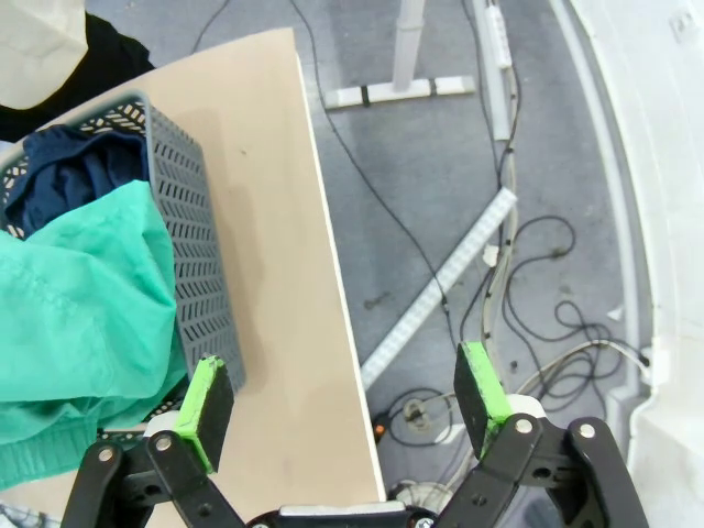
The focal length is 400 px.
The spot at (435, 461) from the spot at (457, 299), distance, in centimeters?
About 59.0 cm apart.
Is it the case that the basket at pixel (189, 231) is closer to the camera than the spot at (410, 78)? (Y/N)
Y
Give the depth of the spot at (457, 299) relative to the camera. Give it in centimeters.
About 127.4 cm from the camera.
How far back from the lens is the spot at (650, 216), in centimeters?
106.6 cm.
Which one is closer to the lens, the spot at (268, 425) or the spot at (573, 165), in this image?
The spot at (268, 425) is nearer.
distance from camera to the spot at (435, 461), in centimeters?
I'd estimate 131.1 cm.
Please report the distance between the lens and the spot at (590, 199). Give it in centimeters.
I'd estimate 122.1 cm.
